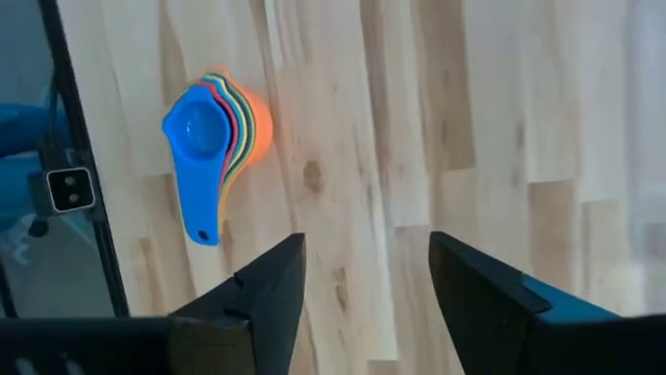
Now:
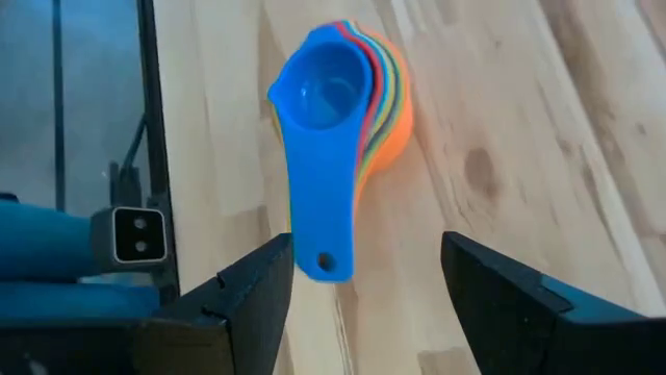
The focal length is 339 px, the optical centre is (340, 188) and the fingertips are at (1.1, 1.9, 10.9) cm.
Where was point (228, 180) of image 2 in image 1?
[141, 151]
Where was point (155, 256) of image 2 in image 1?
[86, 203]
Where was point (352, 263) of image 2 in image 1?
[218, 234]
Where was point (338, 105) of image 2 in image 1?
[210, 145]
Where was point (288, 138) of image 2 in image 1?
[178, 163]
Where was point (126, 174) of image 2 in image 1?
[51, 141]
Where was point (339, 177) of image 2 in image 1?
[210, 191]
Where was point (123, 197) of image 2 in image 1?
[51, 160]
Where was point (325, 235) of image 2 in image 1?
[202, 221]
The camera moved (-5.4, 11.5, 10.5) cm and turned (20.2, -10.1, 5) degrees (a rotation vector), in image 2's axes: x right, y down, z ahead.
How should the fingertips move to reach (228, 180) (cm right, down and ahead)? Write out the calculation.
In image 1: (141, 151)
Lens distortion: small
With the camera's turn undone = (141, 151) rotated by (-20.2, 10.1, -5) degrees = (213, 285)
Shift in y = 285 - 180 = 105 px
Pixels from centre = 285 - 188 = 97 px
Depth = (focal length * move down - pixels from centre * move ahead) / shift = (339 * 11.5 - 97 * 10.5) / 105 = (3898.5 - 1018.5) / 105 = 2880 / 105 = 27.4 cm
Right of the camera = (x - centre x) * depth / focal length = (228 - 340) * 27.4 / 339 = -9.1 cm
Down from the camera = (y - centre y) * depth / focal length = (180 - 188) * 27.4 / 339 = -0.6 cm
Offset = (right, down, depth) - fingertips = (-9.1, -0.6, 27.4) - (1.1, 1.9, 10.9) = (-10.2, -2.5, 16.5) cm
If I closed now, would that point be between the fingertips? no
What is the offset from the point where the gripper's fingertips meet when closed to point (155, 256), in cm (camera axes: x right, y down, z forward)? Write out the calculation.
In image 1: (86, 203)
Lens distortion: small
With the camera's turn undone = (86, 203) rotated by (-20.2, 10.1, -5) degrees = (159, 341)
Shift in y = 341 - 256 = 85 px
Pixels from centre = 341 - 188 = 153 px
Depth = (focal length * move down - pixels from centre * move ahead) / shift = (339 * 11.5 - 153 * 10.5) / 85 = (3898.5 - 1606.5) / 85 = 2292 / 85 = 27.0 cm
Right of the camera ~ -14.9 cm
Down from the camera ~ 5.5 cm
Offset = (right, down, depth) - fingertips = (-14.9, 5.5, 27.0) - (1.1, 1.9, 10.9) = (-16.0, 3.6, 16.1) cm
If I closed now, would that point be between the fingertips? no
